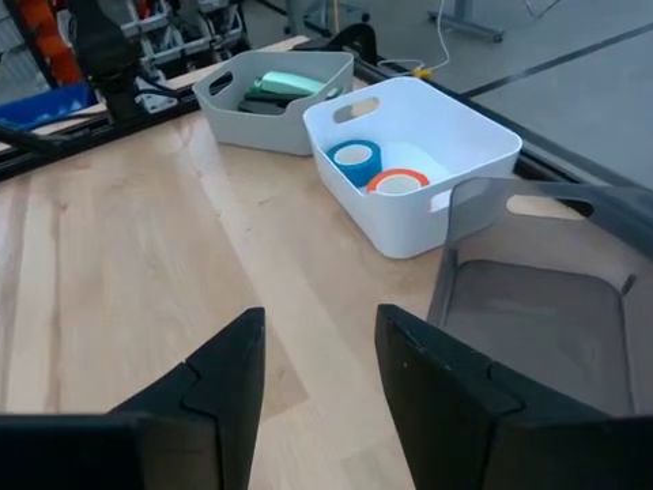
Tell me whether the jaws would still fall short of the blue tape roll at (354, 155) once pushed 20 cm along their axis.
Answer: yes
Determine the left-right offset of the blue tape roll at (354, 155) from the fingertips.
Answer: 7.8 cm to the right
